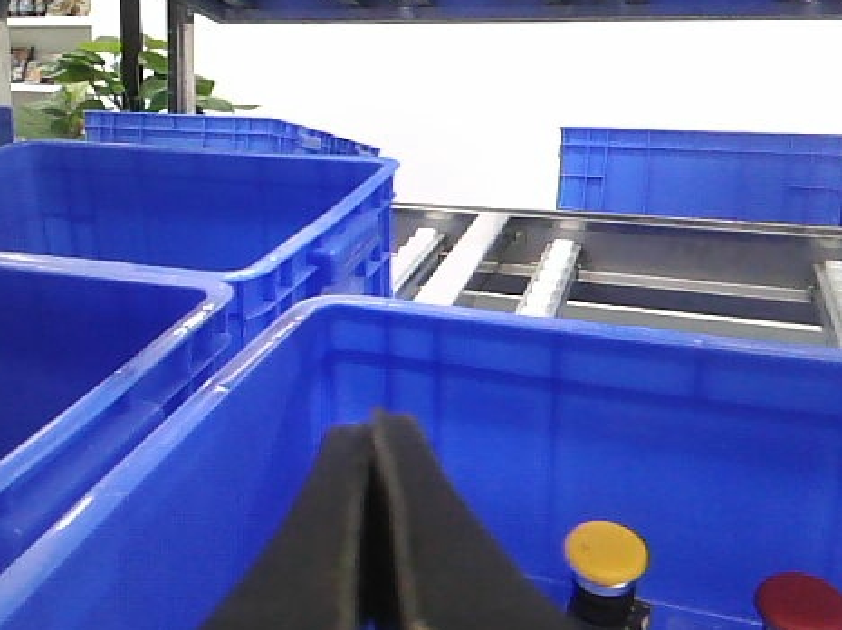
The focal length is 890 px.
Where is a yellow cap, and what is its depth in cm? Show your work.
Location: (607, 553)
Endpoints: (565, 553), (647, 553)
Apparent span = 647 - 565 = 82 px
Actual span ≈ 3.7 cm
Distance = focal length * actual span / apparent span = 890 * 3.7 / 82 = 40.2 cm
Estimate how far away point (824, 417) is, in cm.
42.8
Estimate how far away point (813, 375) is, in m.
0.424
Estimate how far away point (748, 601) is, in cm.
47.3
